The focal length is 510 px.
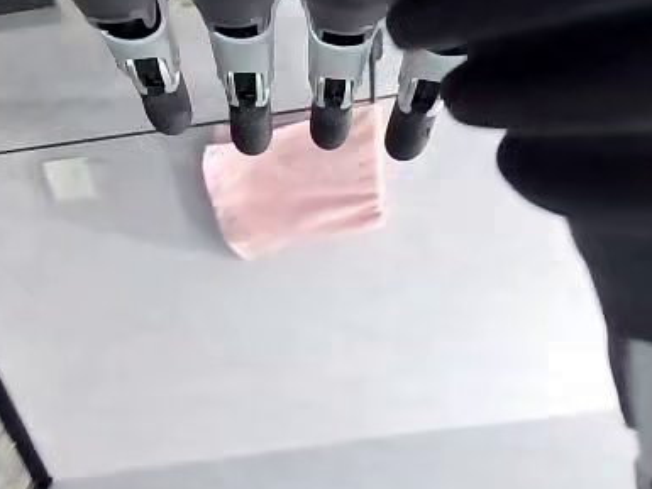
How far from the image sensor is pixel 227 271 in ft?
3.724

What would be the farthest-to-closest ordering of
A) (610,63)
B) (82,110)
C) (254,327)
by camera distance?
(254,327) → (82,110) → (610,63)

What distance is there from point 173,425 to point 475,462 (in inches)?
29.24

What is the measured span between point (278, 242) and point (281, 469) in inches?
22.85

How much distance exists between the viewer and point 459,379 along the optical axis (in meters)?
1.271

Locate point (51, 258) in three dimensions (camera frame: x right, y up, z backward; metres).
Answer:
(-0.585, -0.028, -1.116)

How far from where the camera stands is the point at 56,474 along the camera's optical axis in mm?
1374

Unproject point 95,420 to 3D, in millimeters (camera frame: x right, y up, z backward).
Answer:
(-570, -435, -1310)

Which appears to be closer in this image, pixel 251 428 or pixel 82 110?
pixel 82 110

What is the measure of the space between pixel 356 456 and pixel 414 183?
68.7cm

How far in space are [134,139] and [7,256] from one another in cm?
39.1

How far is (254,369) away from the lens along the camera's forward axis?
1.251m

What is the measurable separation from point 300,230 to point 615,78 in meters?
0.968

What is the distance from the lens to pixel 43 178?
1.040 m

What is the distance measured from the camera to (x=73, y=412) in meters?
1.296

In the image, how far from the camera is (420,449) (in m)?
1.247

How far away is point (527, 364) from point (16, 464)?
125.2cm

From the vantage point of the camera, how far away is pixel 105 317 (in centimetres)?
118.2

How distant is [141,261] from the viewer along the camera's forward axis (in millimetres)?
1124

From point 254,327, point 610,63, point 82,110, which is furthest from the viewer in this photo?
point 254,327

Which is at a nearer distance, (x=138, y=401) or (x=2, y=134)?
(x=2, y=134)

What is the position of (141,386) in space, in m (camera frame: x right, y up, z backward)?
(-0.446, -0.343, -1.270)
